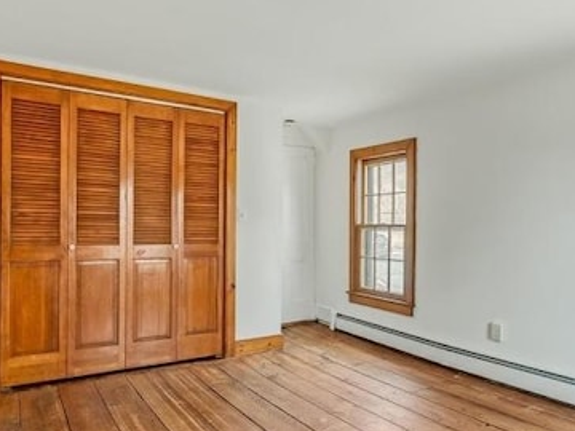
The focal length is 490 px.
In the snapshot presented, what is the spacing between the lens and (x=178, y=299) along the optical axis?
13.5 ft

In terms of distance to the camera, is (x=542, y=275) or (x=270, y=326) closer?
(x=542, y=275)

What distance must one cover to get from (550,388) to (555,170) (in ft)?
4.95

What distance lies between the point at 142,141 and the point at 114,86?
45 cm

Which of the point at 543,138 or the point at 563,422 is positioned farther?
the point at 543,138

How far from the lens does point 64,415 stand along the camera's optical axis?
3038 mm

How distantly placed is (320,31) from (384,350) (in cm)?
299

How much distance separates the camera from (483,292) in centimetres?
372

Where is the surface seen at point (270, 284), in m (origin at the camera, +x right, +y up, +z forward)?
(-0.14, -0.65, 4.56)

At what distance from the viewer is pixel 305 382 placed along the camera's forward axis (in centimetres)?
358

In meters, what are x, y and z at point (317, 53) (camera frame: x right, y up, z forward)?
(0.21, 1.08, 3.28)

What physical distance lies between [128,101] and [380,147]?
238cm

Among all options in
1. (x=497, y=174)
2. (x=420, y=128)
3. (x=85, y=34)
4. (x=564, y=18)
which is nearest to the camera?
(x=564, y=18)

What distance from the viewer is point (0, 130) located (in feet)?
11.5

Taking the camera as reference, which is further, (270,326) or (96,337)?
(270,326)

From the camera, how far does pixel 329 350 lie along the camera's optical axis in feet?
14.8

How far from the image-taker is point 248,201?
14.7 feet

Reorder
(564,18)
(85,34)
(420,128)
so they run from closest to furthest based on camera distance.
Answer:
1. (564,18)
2. (85,34)
3. (420,128)

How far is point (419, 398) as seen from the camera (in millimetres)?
3214

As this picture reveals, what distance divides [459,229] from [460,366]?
1137mm

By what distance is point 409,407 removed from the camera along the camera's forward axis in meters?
3.04

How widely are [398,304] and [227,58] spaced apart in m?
2.68

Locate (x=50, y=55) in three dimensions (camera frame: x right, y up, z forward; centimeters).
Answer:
(-159, 108, 348)
